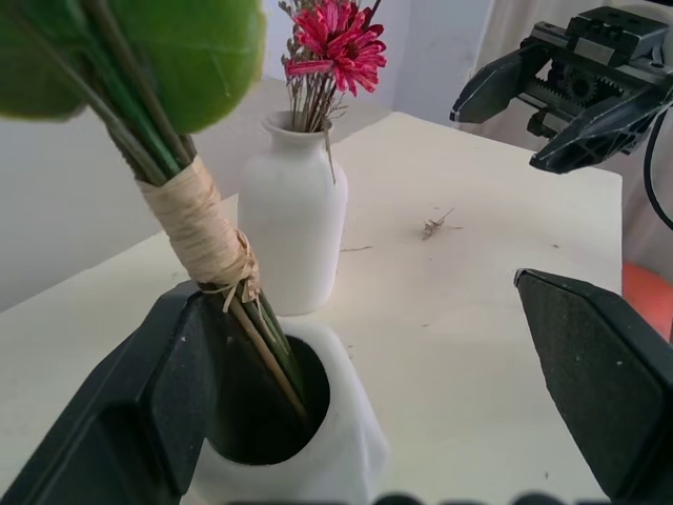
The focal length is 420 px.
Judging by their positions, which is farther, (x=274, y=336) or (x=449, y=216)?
(x=449, y=216)

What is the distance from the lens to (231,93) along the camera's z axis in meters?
0.07

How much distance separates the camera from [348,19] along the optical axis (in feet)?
0.72

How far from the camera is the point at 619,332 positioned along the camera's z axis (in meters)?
0.07

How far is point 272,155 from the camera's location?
0.26 metres

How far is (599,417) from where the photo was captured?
0.07 metres

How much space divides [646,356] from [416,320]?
263 millimetres

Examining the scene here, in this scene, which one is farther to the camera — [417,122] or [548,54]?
[417,122]

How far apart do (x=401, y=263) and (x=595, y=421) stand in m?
0.31

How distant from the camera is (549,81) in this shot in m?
0.23

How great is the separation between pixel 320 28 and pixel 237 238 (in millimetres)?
169

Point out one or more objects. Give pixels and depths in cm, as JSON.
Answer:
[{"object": "small dried scrap", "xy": [434, 225], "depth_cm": 44.1}]

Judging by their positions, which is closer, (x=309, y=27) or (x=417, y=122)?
(x=309, y=27)

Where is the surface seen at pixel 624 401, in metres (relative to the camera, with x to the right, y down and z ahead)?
(0.047, 0.024, 0.066)

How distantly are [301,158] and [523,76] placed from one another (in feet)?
0.44

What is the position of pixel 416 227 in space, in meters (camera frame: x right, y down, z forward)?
(0.085, -0.028, 0.435)

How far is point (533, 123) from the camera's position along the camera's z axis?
9.58 inches

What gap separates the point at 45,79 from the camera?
65 millimetres
